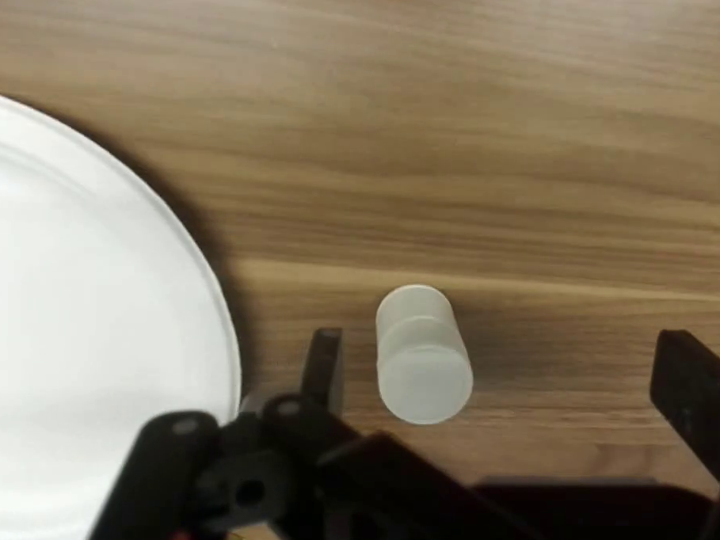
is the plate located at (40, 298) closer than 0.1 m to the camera no
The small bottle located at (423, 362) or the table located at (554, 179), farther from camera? the table
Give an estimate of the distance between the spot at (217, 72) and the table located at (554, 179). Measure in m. 0.132 m
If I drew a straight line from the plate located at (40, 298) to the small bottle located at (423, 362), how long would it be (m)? 0.162 m
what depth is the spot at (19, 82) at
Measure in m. 0.215 m
